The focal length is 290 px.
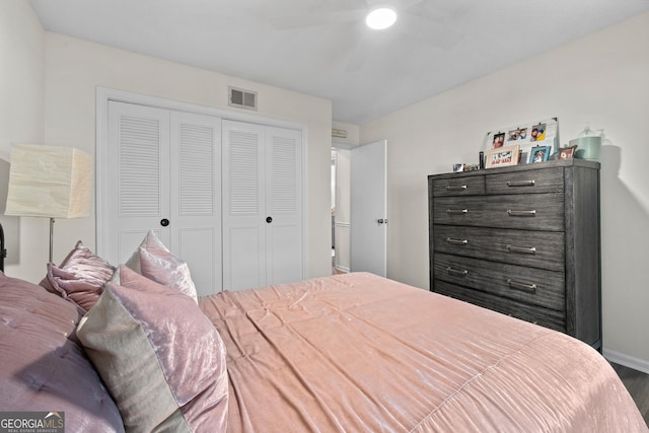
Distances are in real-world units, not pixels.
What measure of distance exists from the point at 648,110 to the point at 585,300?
1.42 meters

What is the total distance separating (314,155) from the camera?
361cm

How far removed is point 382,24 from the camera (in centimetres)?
198

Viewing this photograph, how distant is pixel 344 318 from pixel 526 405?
73 cm

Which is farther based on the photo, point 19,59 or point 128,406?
point 19,59

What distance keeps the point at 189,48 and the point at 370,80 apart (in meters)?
1.76

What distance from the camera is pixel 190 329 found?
2.23 ft

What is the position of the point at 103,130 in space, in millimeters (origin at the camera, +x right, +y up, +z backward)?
(-1901, 743, -2467)

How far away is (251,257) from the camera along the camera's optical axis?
10.5 ft

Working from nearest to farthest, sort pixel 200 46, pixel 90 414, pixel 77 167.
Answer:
pixel 90 414 < pixel 77 167 < pixel 200 46

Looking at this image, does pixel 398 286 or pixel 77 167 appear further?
pixel 398 286

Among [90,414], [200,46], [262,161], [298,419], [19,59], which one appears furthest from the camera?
[262,161]

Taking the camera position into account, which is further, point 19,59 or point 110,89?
point 110,89

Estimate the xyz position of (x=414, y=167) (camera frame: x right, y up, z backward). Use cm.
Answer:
(118, 64, -376)

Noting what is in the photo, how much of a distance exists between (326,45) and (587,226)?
2433 millimetres

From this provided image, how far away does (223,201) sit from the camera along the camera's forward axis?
304cm

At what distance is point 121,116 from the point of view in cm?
256

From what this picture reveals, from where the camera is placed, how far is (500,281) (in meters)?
2.29

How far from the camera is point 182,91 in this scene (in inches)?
110

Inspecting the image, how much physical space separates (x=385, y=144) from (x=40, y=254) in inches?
143

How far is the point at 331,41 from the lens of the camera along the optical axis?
232 cm

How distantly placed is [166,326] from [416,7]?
2259mm

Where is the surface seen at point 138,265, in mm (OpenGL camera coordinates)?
(-753, -197, -1157)
